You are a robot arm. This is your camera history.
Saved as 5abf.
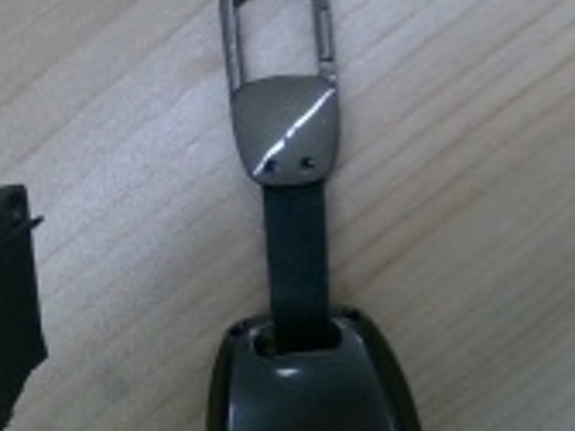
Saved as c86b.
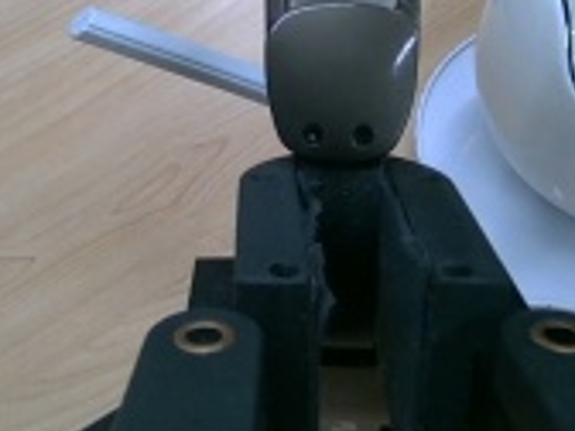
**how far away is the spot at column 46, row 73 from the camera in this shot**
36.7 cm

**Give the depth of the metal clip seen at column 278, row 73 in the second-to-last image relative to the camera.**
14.9 cm

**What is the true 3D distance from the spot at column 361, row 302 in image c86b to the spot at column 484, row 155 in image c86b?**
21.3 cm

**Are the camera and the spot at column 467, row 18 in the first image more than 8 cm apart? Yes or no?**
yes

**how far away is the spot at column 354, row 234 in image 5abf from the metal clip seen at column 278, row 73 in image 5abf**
3.6 cm

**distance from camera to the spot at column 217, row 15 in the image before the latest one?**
14.8 cm

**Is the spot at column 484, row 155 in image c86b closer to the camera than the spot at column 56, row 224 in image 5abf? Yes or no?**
no

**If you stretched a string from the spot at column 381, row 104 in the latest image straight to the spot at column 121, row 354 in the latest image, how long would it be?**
20.1 cm

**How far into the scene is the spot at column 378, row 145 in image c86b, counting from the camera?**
11.2 cm

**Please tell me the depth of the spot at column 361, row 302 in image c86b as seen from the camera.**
11.2 cm

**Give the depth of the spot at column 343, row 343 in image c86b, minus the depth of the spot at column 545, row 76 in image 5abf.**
-3.4 cm

